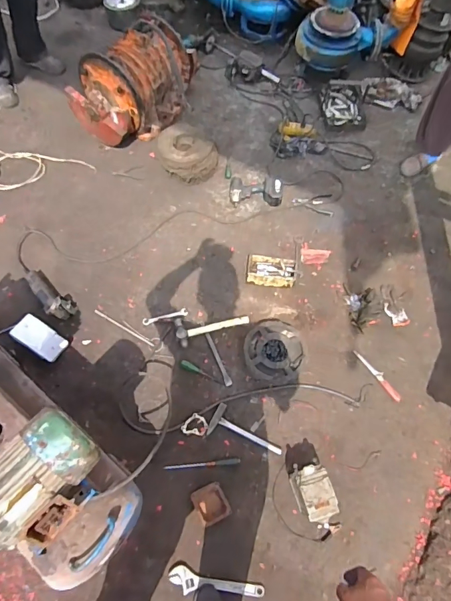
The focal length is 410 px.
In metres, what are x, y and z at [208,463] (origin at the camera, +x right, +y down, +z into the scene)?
(-0.059, 0.570, 1.425)

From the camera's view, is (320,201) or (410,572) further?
(320,201)

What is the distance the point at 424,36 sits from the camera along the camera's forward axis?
7.629 ft

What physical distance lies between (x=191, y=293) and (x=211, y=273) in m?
0.132

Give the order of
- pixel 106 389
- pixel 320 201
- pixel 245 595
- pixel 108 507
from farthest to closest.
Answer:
pixel 320 201 → pixel 106 389 → pixel 245 595 → pixel 108 507

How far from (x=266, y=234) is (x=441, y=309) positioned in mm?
815

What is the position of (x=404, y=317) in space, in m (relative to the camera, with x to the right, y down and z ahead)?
(0.736, 0.072, 1.709)

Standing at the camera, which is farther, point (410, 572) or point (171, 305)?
point (171, 305)

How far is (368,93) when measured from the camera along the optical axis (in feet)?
7.547

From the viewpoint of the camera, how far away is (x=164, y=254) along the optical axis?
5.947ft

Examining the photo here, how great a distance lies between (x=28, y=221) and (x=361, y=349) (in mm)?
1540

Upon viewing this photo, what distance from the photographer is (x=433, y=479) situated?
56.19 inches

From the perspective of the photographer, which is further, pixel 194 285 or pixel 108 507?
pixel 194 285

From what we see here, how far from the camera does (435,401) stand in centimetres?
154.5

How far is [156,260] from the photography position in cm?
178.9

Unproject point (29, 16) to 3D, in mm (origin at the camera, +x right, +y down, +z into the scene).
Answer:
(-968, -1401, 2058)

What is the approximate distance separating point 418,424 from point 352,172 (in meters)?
1.231

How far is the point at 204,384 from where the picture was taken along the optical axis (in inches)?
62.04

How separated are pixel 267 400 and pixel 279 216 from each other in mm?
871

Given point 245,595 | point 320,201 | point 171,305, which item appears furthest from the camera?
point 320,201

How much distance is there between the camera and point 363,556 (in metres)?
1.329

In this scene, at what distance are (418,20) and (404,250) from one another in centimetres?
135.6

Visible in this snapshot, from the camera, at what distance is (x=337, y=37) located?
2.217 metres
